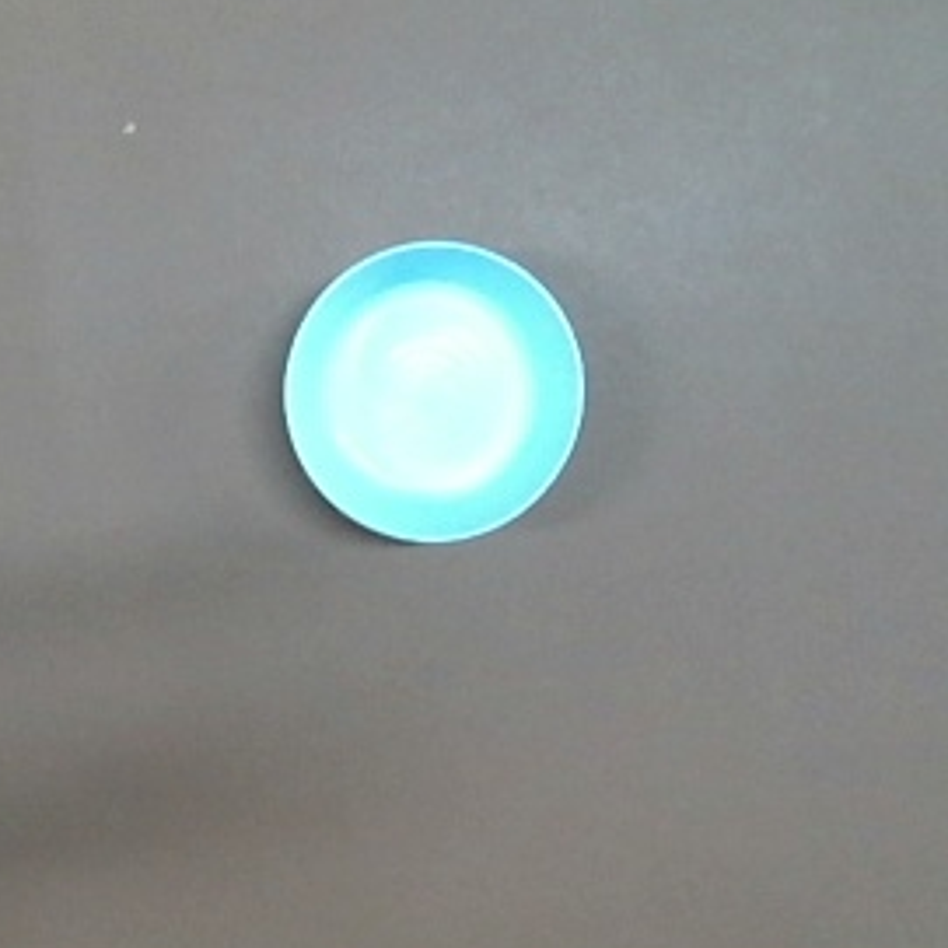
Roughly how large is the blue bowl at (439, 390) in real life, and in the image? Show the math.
Physical size ≈ 12.6 cm
Edge pixels: (326, 501), (541, 285)
Size in the image = √((541 − 326)² + (501 − 285)²) = 305 px
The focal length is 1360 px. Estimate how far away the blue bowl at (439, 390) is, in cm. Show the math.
Depth = focal length × physical size / size in the image = 1360 × 12.6 / 305 = 56.2 cm
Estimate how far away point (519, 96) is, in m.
0.565
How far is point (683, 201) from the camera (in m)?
0.569
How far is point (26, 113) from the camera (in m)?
0.575
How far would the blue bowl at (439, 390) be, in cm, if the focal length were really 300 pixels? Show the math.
Depth = focal length × physical size / size in the image = 300 × 12.6 / 305 = 12.4 cm
